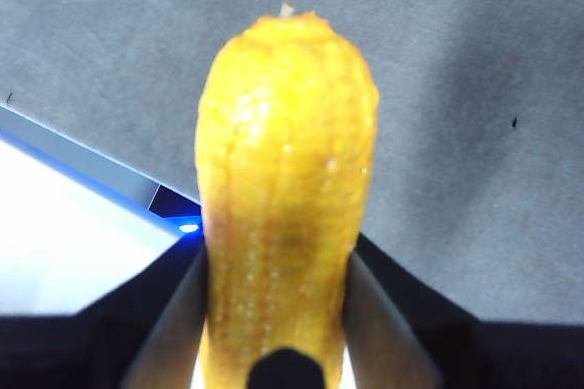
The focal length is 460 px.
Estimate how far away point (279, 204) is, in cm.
9.5
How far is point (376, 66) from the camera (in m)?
0.293
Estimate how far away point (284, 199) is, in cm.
9.5
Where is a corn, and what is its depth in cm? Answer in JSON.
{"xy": [287, 186], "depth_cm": 9.4}
